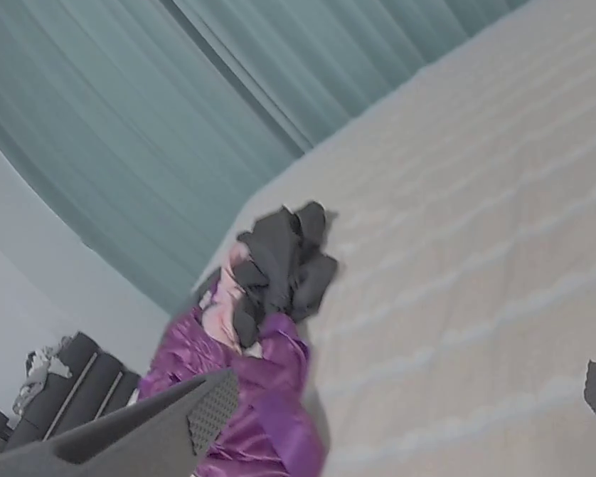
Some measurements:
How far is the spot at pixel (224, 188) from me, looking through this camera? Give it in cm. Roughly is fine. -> 186 cm
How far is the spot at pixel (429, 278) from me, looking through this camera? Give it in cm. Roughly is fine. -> 37 cm
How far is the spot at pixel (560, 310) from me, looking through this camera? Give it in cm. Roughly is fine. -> 22 cm
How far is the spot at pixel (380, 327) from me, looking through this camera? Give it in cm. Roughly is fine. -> 37 cm
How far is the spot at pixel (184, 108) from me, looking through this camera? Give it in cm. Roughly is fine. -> 165 cm
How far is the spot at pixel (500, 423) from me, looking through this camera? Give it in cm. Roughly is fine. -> 21 cm
